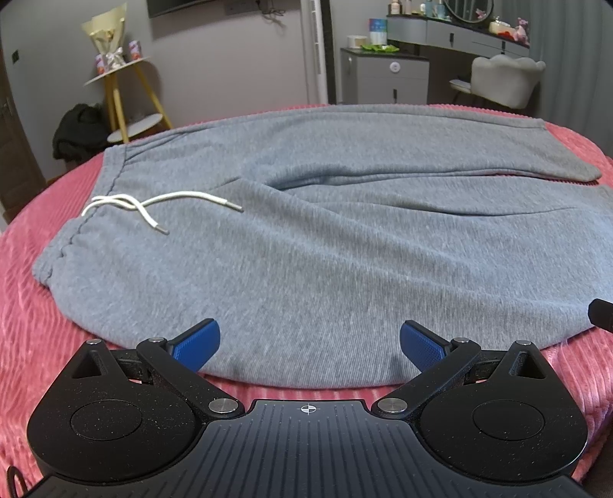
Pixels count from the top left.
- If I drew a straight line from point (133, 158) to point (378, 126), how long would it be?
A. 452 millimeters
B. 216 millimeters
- A. 452 millimeters
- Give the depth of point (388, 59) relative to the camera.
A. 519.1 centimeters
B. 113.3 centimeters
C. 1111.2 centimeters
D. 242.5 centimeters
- B. 113.3 centimeters
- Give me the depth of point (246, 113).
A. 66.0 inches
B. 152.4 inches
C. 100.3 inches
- A. 66.0 inches
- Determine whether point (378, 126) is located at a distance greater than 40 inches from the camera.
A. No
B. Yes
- A. No
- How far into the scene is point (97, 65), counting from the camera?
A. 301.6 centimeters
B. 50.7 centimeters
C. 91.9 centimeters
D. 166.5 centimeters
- C. 91.9 centimeters
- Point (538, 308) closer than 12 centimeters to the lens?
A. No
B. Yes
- A. No
